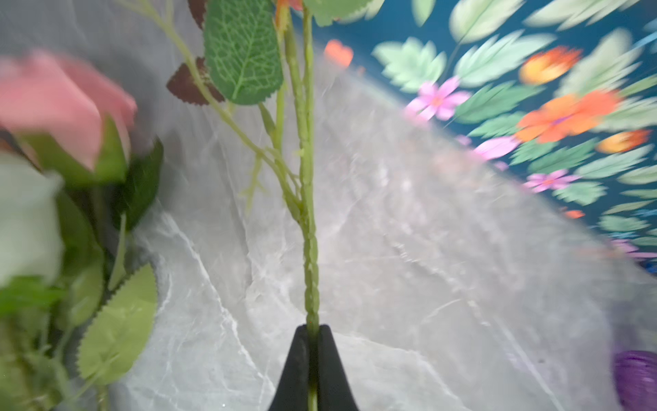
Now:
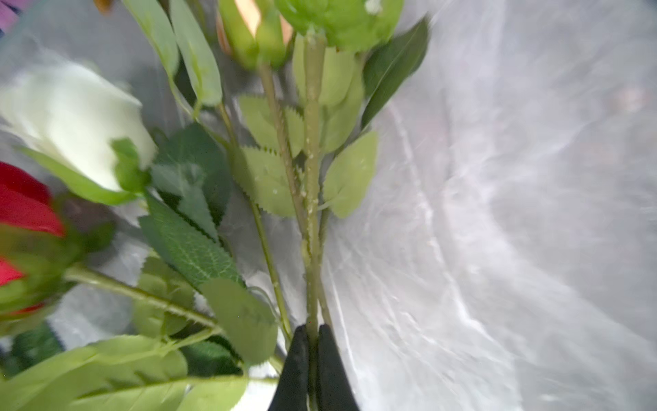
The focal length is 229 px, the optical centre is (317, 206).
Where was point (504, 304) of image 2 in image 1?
hidden
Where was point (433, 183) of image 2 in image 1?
[235, 294]
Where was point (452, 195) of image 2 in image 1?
[255, 298]
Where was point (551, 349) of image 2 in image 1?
[354, 392]
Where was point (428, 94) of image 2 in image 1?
[219, 210]
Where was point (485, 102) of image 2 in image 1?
[274, 205]
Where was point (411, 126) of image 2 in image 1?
[205, 246]
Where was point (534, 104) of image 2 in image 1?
[315, 197]
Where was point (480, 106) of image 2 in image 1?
[270, 210]
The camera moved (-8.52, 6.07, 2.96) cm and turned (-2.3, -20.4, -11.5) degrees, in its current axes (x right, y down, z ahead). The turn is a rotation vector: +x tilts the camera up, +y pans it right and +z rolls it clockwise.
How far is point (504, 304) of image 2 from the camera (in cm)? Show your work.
Same point in image 1: hidden, so can't triangulate
Depth by eye ≈ 14.9 cm
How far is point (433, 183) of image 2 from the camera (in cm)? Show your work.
Same point in image 1: (235, 294)
Lens distortion: small
Corrected for the turn = (235, 294) rotated by (2.3, 20.4, 11.5) degrees = (306, 269)
Disparity in x = 306 − 433 = -127 px
Pixels from centre = 306 − 317 = -11 px
Depth = (focal length × move right − pixels from centre × move ahead) / disparity = (229 × (-8.52) − (-11) × 2.96) / (-127) = (-1951.08 − (-32.56)) / (-127) = -1918.52 / (-127) = 15.1 cm
